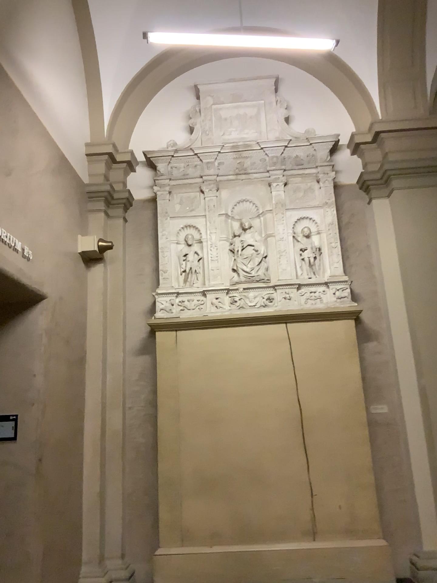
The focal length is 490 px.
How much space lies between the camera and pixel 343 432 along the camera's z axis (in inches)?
191

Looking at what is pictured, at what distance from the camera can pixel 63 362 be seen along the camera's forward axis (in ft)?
14.4

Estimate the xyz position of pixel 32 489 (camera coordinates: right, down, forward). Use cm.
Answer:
(-146, 160, 381)

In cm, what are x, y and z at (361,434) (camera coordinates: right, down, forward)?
(144, 150, 486)

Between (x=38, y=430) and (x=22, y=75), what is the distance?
9.47 feet

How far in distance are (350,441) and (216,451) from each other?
4.41ft

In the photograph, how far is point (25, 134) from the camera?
152 inches

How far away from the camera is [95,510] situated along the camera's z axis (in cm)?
475

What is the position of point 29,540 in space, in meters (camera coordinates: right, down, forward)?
(-1.42, 1.93, 3.68)

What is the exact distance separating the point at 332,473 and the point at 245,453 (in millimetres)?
866

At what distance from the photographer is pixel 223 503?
4.75 metres

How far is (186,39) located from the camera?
3838 mm

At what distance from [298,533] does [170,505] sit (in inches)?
49.6

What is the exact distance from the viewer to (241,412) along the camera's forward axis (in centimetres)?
498

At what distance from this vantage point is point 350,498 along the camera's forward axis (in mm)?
4703

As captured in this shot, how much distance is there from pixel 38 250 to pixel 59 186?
832mm

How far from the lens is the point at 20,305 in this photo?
13.4ft
